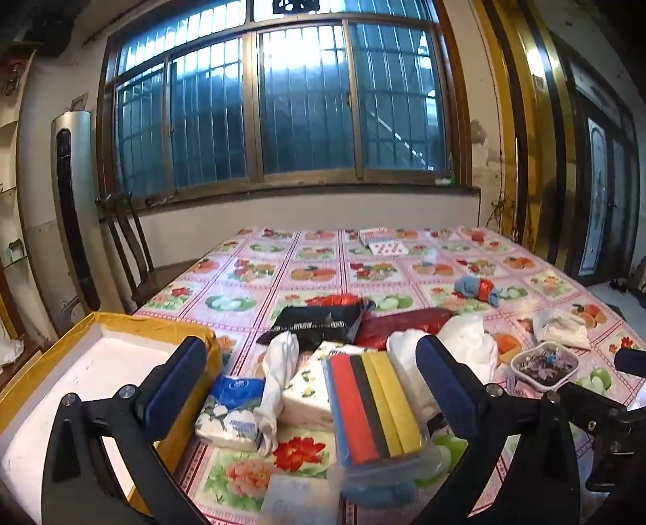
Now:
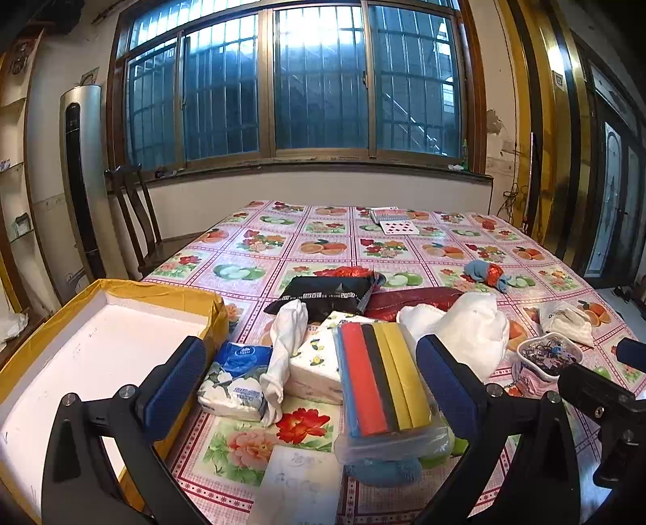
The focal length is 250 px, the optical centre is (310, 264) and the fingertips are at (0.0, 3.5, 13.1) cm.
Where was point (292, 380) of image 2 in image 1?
[286, 411]
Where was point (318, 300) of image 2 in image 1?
[308, 330]
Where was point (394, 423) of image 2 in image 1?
[384, 451]
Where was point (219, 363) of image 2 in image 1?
[214, 396]
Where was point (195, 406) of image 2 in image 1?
[193, 438]
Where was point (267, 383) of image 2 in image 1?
[260, 416]
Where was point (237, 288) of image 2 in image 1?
[229, 319]
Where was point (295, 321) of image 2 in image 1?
[286, 353]
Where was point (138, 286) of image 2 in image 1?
[132, 320]
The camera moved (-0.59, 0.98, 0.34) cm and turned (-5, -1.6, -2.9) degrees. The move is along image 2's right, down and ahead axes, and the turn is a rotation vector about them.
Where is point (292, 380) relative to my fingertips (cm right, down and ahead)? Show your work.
Match in image 1: (286, 411)
Lens distortion: too large to triangulate
Estimated depth: about 17.6 cm
Right of the camera: about -1.3 cm
Down from the camera: about 8.8 cm
From the fingertips = (right, down, depth) - fingertips = (-1.3, 8.8, 17.6) - (0.0, 3.5, 13.1) = (-1.3, 5.3, 4.5) cm
Would closing now pinch that exact spot? no
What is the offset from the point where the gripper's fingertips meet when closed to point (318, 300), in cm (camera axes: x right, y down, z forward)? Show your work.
Match in image 1: (308, 330)
Lens distortion: small
Without the rotation = (308, 330) rotated by (5, 1.6, 2.9) degrees = (312, 307)
Disparity in y = 307 - 300 = 7 px, too small to triangulate
Estimated depth: about 26.6 cm
Right of the camera = (x - centre x) * depth / focal length = (318 - 310) * 26.6 / 250 = 0.9 cm
Down from the camera = (y - centre y) * depth / focal length = (300 - 264) * 26.6 / 250 = 3.8 cm
From the fingertips = (right, down, depth) - fingertips = (0.9, 3.8, 26.6) - (0.0, 3.5, 13.1) = (0.9, 0.3, 13.5) cm
Would closing now pinch that exact spot? no
